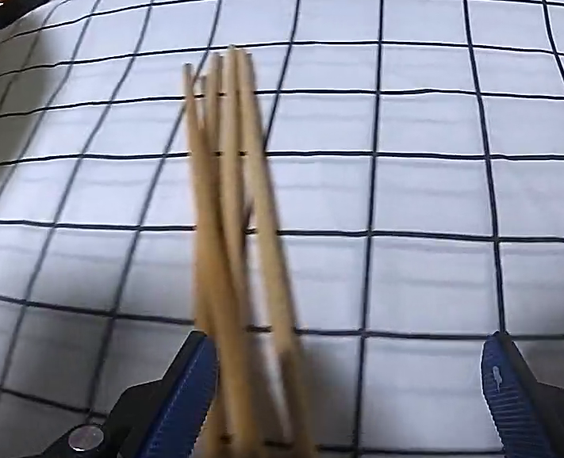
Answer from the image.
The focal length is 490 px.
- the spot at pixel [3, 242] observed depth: 8.2in
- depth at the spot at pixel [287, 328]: 6.3in
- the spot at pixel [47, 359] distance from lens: 6.8in
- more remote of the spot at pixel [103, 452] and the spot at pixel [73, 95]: The spot at pixel [73, 95]
